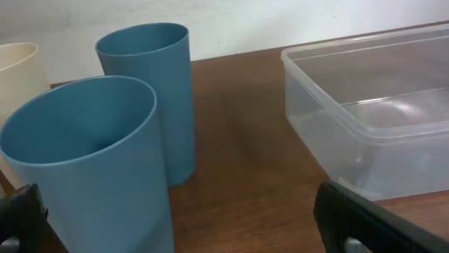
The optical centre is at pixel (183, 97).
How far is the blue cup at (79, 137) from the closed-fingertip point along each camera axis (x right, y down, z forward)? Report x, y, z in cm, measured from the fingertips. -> (-8.1, -0.2, 13.2)
